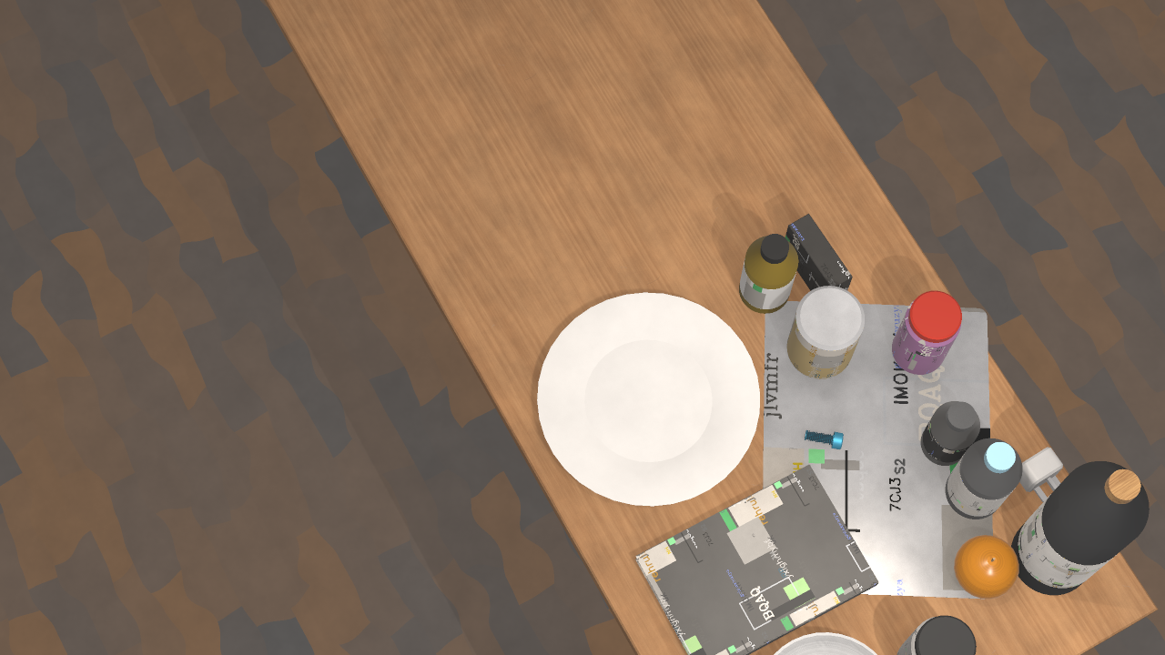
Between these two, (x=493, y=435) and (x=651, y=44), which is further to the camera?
(x=493, y=435)

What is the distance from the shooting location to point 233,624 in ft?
9.401

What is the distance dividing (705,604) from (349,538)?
0.915 meters

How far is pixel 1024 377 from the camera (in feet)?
9.792

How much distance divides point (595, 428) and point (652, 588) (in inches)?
7.40

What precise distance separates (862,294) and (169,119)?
4.368 feet

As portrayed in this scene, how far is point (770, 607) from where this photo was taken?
83.56 inches

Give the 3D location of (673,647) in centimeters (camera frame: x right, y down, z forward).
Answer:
(9.7, 34.3, 212.6)

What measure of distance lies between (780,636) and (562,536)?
2.709 feet

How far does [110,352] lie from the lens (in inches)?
118.07

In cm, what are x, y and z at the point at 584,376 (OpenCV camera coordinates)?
(0.3, 5.4, 221.8)

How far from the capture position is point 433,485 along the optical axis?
2.932m

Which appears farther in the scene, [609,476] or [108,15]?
[108,15]

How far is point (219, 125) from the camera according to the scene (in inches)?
122.82

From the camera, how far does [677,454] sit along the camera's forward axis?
7.188ft

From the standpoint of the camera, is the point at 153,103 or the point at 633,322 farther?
the point at 153,103

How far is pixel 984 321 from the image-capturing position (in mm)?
2244

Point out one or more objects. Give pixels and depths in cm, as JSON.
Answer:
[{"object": "bolt", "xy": [825, 438], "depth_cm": 218.7}, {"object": "bottle", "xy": [1080, 527], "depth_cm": 191.8}]
